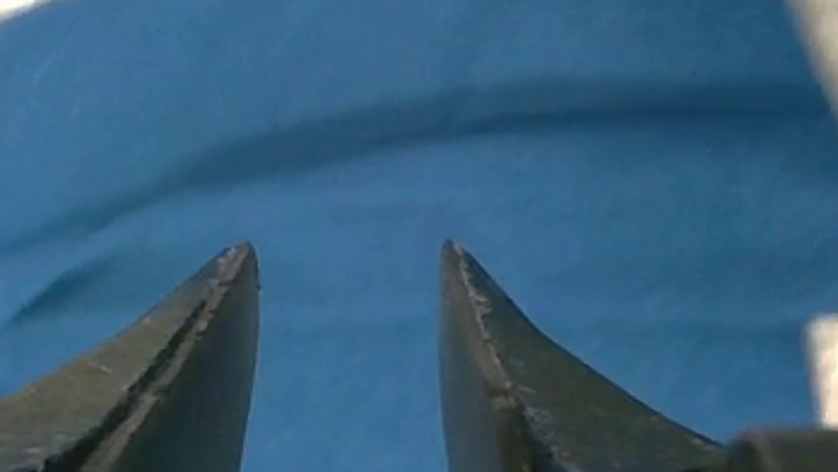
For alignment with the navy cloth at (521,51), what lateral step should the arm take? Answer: It's 0.039 m right.
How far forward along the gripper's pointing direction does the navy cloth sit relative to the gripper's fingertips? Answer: About 0.082 m along the axis.
